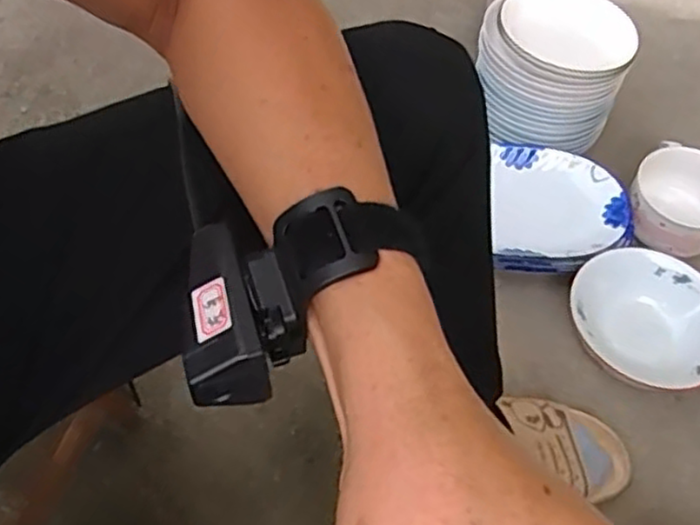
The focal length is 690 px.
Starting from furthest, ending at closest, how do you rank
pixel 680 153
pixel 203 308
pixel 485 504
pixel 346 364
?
pixel 680 153 > pixel 203 308 > pixel 346 364 > pixel 485 504

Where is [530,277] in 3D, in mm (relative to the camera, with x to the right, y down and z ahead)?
(225, 17, 873)

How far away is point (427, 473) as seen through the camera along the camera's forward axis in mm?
206

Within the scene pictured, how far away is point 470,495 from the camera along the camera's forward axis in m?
0.201

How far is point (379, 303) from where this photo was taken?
0.772ft

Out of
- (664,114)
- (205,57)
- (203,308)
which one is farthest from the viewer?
(664,114)

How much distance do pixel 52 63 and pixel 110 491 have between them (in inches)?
32.30

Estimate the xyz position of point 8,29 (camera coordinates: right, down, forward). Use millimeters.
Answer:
(-654, -448, 1295)

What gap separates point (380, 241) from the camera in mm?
251

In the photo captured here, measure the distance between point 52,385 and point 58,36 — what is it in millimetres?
1018

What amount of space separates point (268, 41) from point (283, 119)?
0.135 ft

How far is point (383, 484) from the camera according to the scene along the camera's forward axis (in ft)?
0.681

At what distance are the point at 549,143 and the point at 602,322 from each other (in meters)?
0.258

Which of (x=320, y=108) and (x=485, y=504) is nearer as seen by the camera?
(x=485, y=504)

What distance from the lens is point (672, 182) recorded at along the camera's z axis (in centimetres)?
92.9

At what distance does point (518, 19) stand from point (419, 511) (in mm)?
820

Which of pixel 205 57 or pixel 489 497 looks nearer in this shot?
pixel 489 497

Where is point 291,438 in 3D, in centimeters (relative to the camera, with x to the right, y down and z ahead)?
(-7.1, 21.1, 86.8)

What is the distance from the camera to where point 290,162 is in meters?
0.269

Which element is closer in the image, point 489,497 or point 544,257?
point 489,497

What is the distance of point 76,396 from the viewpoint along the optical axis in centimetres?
46.4

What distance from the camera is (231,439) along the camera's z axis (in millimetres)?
860

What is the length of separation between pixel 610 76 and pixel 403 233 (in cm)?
72.2
